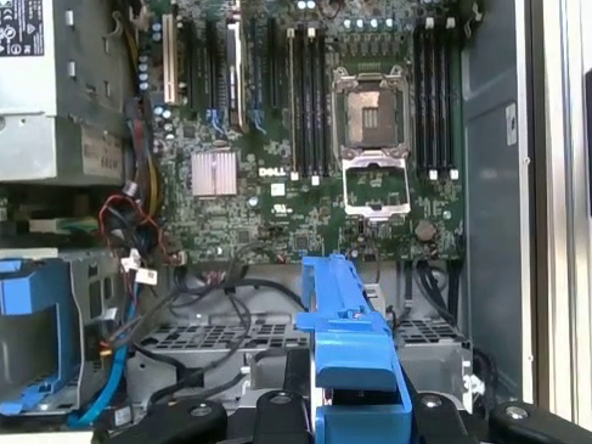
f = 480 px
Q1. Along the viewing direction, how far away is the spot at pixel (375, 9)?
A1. I'd say 491 mm.

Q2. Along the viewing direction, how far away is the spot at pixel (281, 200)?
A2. I'd say 500 mm.

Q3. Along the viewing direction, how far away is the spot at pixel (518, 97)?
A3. I'd say 348 mm.

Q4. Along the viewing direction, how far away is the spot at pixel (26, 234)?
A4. I'd say 393 mm.

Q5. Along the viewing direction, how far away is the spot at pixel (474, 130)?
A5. I'd say 468 mm.

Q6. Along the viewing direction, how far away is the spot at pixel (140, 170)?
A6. I'd say 431 mm.

